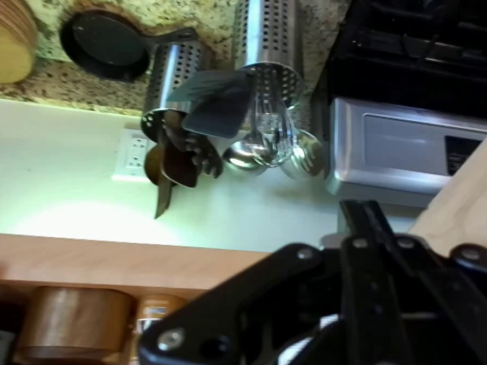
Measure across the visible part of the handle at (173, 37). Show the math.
True size ≈ 10.0 cm
Opposite edges: (145, 43), (197, 33)
Size in pixels = √((197 − 145)² + (43 − 33)²) = 53 px
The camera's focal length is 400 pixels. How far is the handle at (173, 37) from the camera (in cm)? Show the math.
Distance from the camera = focal length × true size / size in pixels = 400 × 10.0 / 53 = 75.5 cm
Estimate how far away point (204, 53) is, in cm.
75.7
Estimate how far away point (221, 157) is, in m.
0.680
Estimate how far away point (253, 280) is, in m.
0.107
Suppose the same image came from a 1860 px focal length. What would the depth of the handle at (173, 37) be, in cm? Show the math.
Distance from the camera = focal length × true size / size in pixels = 1860 × 10.0 / 53 = 350.9 cm
